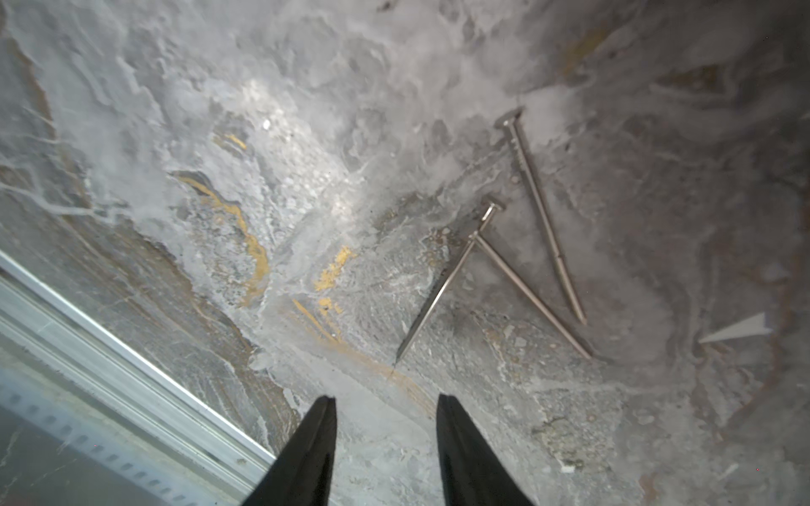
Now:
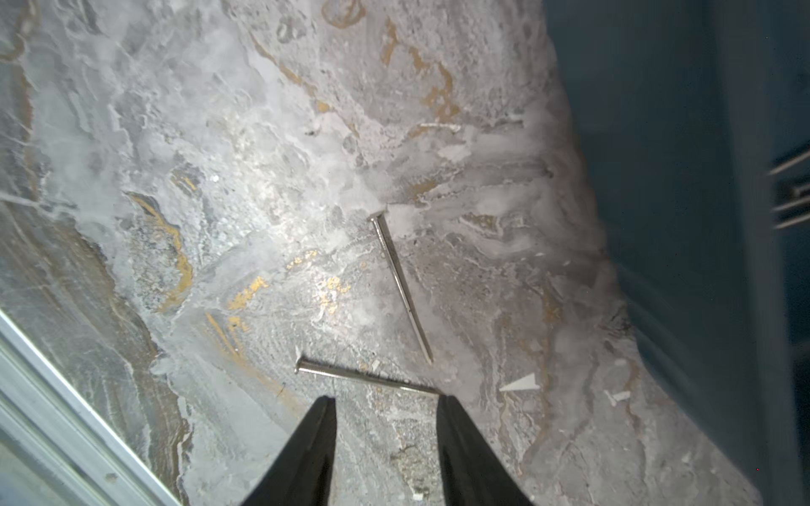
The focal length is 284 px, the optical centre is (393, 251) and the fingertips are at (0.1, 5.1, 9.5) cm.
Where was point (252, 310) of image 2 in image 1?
[343, 288]
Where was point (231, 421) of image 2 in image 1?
[342, 407]
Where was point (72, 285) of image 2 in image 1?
[153, 292]
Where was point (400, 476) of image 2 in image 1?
[545, 450]
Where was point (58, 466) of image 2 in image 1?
[195, 455]
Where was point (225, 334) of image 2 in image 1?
[318, 320]
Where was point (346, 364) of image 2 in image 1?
[469, 335]
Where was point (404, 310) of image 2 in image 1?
[549, 254]
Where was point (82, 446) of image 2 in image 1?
[209, 438]
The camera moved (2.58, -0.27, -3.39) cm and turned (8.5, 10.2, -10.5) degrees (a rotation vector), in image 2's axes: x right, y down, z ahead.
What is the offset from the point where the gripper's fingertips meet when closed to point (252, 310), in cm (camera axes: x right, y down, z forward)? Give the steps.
In image 1: (343, 288)
Lens distortion: small
Without the rotation = (343, 288) rotated by (-8.5, -10.2, 10.5) degrees = (276, 319)
Parallax in x = 276 − 252 = 24 px
Pixels from centre = 276 − 393 = -117 px
Depth = (focal length × move right − pixels from centre × move ahead) / parallax = (284 × 2.58 − (-117) × (-3.39)) / 24 = (732.72 − 396.63) / 24 = 336.09 / 24 = 14.0 cm
Right of the camera ≈ -6.9 cm
Down from the camera ≈ 2.7 cm
From the fingertips = (right, down, depth) − fingertips = (-6.9, 2.7, 14.0) − (0.1, 5.1, 9.5) = (-7.0, -2.4, 4.5) cm
Between the fingers? no
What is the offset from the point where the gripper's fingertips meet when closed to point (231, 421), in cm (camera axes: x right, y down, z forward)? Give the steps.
In image 1: (342, 407)
Lens distortion: small
Without the rotation = (342, 407) rotated by (-8.5, -10.2, 10.5) degrees = (242, 460)
Parallax in y = 460 − 421 = 39 px
Pixels from centre = 460 − 251 = 209 px
Depth = (focal length × move down − pixels from centre × move ahead) / parallax = (284 × (-0.27) − 209 × (-3.39)) / 39 = (-76.68 − (-708.51)) / 39 = 631.83 / 39 = 16.2 cm
Right of the camera ≈ -9.2 cm
Down from the camera ≈ 9.1 cm
From the fingertips = (right, down, depth) − fingertips = (-9.2, 9.1, 16.2) − (0.1, 5.1, 9.5) = (-9.3, 4.0, 6.7) cm
Between the fingers? no
